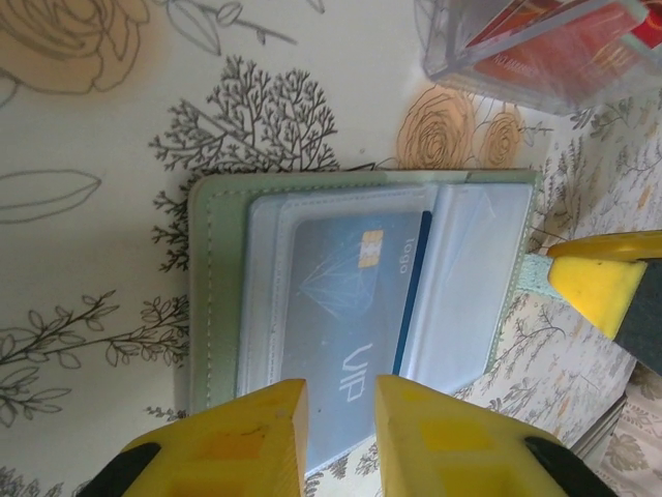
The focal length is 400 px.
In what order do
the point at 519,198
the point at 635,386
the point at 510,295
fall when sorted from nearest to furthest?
the point at 519,198 < the point at 510,295 < the point at 635,386

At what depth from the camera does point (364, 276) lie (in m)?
0.117

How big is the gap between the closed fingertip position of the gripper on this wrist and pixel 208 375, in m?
0.033

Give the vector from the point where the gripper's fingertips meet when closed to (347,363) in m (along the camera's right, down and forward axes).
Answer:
(0.002, 0.001, 0.032)

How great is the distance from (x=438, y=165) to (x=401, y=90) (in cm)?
3.2

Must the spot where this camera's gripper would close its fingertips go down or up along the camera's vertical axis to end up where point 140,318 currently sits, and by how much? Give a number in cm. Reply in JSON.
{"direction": "up", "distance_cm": 1.9}

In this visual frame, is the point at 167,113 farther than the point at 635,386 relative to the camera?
No

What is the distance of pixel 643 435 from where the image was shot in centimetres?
64.9

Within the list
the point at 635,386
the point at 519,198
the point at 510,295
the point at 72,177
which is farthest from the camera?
the point at 635,386

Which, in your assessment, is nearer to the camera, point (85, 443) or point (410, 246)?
point (85, 443)

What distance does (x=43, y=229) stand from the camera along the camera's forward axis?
71mm

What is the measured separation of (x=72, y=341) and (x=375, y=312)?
0.080 m

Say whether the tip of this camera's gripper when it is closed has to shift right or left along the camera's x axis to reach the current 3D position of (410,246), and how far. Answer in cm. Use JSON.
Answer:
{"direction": "right", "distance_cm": 2.2}

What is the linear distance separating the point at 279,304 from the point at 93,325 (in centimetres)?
4.0

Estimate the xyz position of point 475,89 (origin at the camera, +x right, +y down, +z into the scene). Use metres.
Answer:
(0.047, -0.054, 0.135)

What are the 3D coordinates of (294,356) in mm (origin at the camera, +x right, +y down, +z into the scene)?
(-11, 29, 109)

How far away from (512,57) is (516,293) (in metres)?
0.137

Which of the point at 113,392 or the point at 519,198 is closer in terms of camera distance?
the point at 113,392

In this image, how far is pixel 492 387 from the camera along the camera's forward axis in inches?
9.48

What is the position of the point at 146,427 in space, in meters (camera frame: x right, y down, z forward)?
(-0.046, 0.043, 0.097)

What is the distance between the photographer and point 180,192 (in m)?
0.085

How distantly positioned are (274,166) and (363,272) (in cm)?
4.0

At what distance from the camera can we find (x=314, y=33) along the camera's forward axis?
93 millimetres

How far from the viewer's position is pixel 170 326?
0.093 m

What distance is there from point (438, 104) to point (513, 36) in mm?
28

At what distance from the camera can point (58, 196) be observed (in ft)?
0.233

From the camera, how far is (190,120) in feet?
0.267
